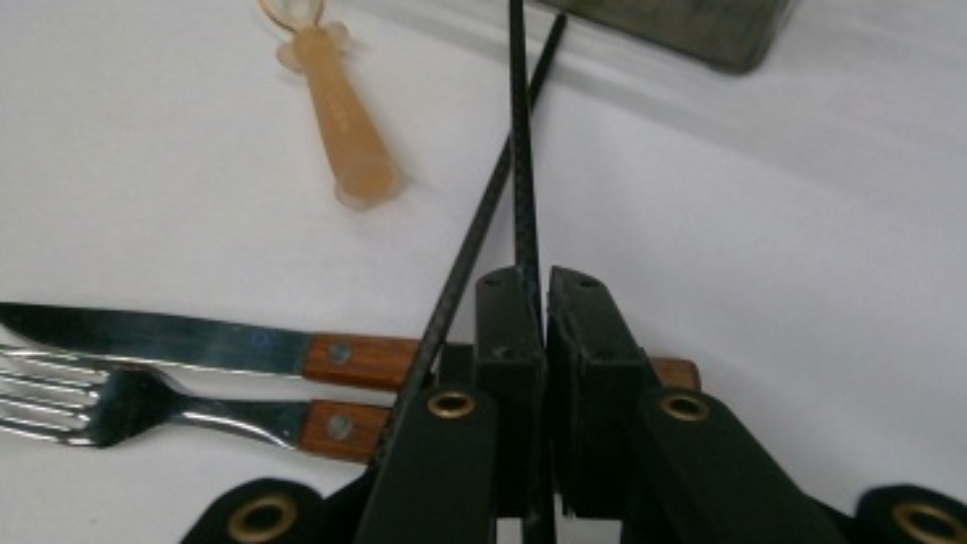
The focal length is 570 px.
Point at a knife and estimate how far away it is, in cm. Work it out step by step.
Position in the image: (158, 340)
Endpoints: (199, 366), (204, 319)
Size in pixels = √((204 − 199)² + (366 − 319)²) = 47 px
True size ≈ 1.3 cm
Depth = focal length × true size / size in pixels = 570 × 1.3 / 47 = 15.8 cm
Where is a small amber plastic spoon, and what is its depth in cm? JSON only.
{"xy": [361, 143], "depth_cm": 17.2}
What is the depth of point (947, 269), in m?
0.146
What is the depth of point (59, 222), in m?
0.191
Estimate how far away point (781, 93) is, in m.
0.185
